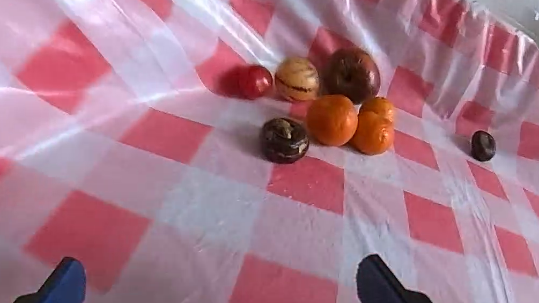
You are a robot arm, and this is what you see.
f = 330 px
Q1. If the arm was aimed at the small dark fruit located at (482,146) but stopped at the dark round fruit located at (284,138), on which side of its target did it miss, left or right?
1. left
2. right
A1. 1. left

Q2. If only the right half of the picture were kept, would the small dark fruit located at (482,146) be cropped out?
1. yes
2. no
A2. 2. no

